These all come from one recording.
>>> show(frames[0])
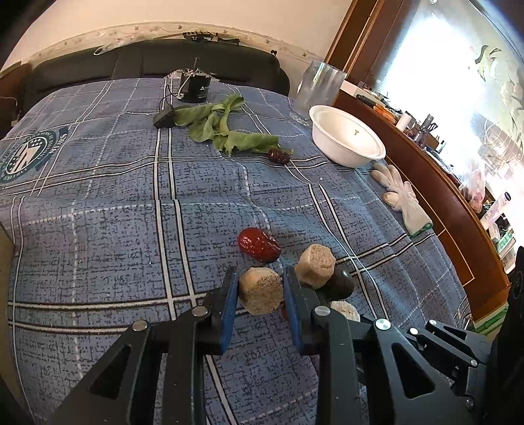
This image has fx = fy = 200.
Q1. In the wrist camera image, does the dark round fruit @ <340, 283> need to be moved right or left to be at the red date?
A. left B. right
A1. A. left

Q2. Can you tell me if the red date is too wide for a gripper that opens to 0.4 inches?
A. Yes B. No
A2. A. Yes

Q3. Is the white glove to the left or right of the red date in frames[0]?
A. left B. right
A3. B. right

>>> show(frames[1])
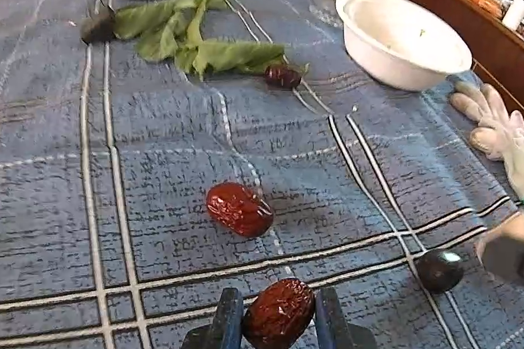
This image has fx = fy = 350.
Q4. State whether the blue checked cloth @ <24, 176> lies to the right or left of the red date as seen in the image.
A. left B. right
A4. A. left

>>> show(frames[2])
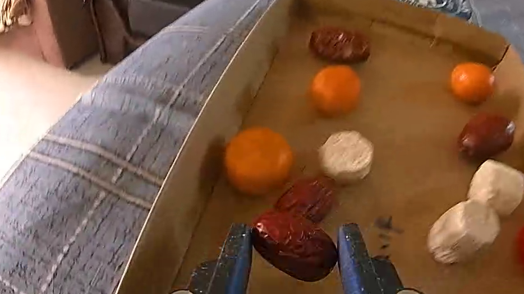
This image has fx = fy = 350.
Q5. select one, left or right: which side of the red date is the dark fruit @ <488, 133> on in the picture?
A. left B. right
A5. B. right

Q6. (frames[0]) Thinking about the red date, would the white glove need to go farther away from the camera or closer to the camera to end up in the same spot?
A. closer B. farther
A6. A. closer

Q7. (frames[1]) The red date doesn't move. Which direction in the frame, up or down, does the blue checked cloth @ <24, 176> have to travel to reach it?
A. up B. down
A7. B. down

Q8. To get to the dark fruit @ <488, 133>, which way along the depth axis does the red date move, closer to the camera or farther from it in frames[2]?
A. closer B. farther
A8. B. farther

